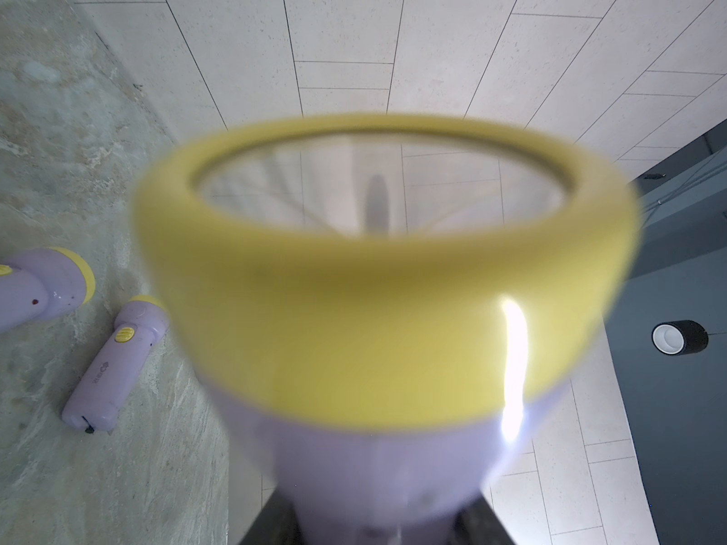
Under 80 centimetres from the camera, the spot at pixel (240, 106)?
Yes
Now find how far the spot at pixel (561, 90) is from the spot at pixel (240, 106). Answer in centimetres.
approx 47.9 centimetres
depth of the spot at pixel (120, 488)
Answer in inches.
The spot at pixel (120, 488) sits about 11.9 inches away.
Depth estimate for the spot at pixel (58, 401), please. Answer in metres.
The camera is 0.248 metres from the spot at pixel (58, 401).
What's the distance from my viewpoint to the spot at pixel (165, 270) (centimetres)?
Its depth is about 10.0 centimetres.
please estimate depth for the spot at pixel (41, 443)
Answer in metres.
Looks like 0.232 metres.
